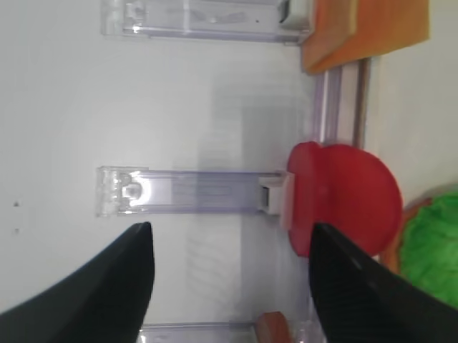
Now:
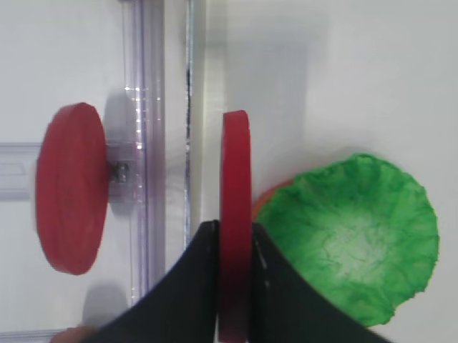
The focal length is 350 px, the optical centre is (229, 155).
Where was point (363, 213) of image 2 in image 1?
out of view
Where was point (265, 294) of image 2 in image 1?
on the gripper
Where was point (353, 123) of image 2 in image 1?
out of view
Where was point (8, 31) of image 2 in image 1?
[229, 96]
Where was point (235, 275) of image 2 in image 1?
moved
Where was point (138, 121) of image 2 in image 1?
hidden
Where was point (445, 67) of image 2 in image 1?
out of view
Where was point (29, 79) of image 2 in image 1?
[239, 127]
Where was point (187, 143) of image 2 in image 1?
hidden
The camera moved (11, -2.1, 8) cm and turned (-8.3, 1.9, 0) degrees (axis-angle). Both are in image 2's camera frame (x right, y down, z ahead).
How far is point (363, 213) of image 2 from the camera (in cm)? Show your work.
Match in image 1: out of view, so can't triangulate
Depth ≈ 21.6 cm
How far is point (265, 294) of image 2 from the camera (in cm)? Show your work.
Match in image 1: it moves with the camera, so can't triangulate
Depth ≈ 7.5 cm
